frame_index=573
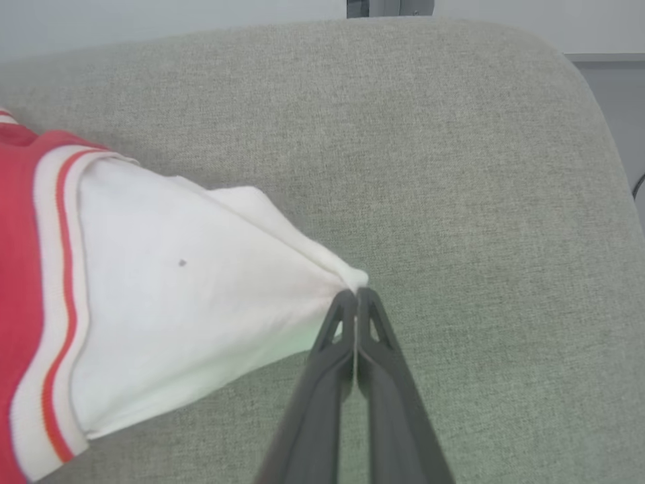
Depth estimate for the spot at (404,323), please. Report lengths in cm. About 18.2 cm.
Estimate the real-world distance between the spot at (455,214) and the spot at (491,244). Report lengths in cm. About 2.8 cm.
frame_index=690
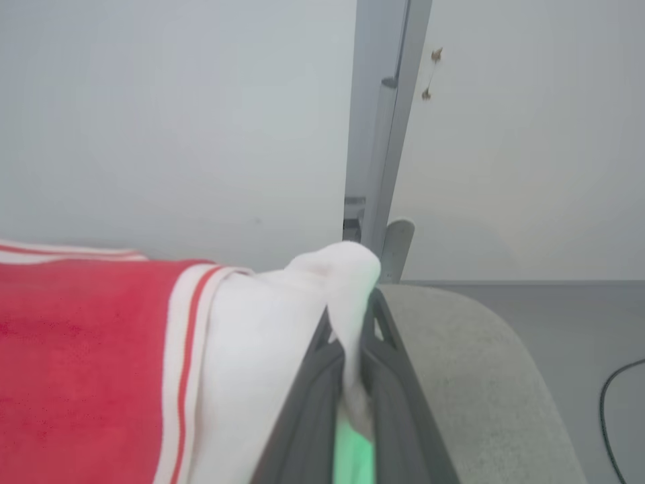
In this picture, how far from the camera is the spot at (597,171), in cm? About 49.9 cm.
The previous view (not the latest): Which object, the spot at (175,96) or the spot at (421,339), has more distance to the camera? The spot at (175,96).
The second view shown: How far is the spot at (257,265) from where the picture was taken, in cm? About 49.5 cm.
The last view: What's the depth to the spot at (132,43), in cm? About 27.8 cm.
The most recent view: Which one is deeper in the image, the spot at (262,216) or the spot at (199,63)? The spot at (262,216).
